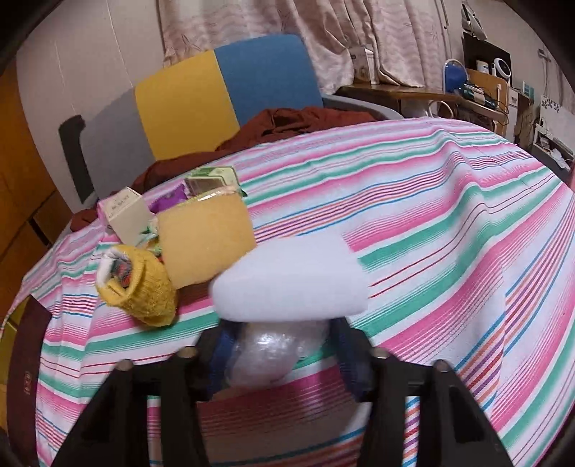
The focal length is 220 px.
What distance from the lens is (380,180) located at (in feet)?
0.727

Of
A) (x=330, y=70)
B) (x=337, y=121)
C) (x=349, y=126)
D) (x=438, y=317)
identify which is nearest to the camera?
(x=438, y=317)

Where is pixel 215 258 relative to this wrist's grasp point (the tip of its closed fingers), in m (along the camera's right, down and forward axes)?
(-0.046, -0.031, 0.015)

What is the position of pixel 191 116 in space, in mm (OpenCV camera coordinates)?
(-359, -536, 708)

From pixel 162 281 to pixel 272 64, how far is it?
3.148 ft

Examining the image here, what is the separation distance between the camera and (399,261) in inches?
5.75

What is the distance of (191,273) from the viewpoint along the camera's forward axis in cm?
14.2

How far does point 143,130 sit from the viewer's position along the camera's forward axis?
68.5 cm

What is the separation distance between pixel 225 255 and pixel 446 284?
15.5 centimetres

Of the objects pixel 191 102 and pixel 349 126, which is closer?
pixel 349 126

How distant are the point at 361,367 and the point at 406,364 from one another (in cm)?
1.9

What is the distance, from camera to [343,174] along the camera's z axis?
24.6 cm

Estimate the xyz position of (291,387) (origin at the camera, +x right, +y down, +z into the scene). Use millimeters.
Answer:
(5, 73, 102)

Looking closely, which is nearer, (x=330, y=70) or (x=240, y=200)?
(x=240, y=200)

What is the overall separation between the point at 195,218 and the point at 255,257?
0.224 feet

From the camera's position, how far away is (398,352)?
101mm

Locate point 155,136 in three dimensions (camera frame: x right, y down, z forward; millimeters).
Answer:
(-523, -471, 712)

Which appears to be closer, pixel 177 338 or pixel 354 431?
pixel 354 431

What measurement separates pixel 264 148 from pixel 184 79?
26.93 inches

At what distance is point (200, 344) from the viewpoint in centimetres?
8.3

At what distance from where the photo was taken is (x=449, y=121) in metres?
0.364

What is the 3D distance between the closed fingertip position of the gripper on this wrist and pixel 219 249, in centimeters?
5.9

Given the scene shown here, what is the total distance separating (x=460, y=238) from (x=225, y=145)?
51.5 centimetres

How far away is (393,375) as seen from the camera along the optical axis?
6.1 centimetres

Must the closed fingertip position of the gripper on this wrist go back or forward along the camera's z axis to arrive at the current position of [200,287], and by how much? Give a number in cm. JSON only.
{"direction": "forward", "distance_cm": 4.0}

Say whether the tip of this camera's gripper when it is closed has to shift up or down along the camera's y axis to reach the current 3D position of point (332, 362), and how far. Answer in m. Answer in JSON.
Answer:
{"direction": "down", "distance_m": 0.024}

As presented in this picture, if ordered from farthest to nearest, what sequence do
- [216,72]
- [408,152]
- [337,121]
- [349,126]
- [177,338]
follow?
1. [216,72]
2. [337,121]
3. [349,126]
4. [408,152]
5. [177,338]
